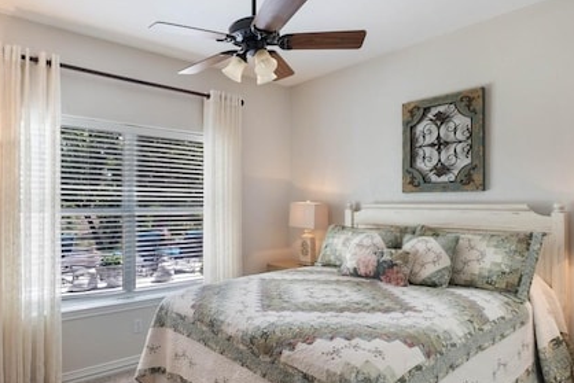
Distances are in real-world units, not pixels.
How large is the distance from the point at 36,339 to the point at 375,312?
7.58 feet

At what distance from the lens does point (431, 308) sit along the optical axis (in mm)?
2177

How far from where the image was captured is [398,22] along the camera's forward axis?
10.7ft

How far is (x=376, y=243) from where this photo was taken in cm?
312

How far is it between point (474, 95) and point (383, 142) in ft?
2.73

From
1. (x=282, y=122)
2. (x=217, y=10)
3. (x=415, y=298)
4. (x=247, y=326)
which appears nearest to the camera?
(x=247, y=326)

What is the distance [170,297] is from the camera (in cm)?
239

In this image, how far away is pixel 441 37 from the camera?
11.7 ft

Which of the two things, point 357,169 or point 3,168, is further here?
point 357,169

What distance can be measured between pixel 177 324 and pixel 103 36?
7.81 ft

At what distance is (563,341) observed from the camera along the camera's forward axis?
265 cm

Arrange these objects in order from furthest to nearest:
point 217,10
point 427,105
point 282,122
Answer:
point 282,122
point 427,105
point 217,10

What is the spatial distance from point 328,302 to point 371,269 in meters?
0.76

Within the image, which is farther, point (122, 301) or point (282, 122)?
point (282, 122)

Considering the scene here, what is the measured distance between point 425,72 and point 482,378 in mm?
2519

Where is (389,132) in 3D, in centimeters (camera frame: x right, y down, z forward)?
(91, -54, 389)

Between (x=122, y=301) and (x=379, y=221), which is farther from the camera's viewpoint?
(x=379, y=221)

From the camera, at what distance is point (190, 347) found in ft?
6.92

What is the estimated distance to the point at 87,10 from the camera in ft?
8.85

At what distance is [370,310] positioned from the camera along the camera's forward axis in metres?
2.10

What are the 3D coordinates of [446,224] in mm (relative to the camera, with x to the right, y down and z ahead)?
(1225, 262, 3392)

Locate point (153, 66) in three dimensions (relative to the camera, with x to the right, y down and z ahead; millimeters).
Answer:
(-1212, -1123, 3490)

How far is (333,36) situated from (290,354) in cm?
159
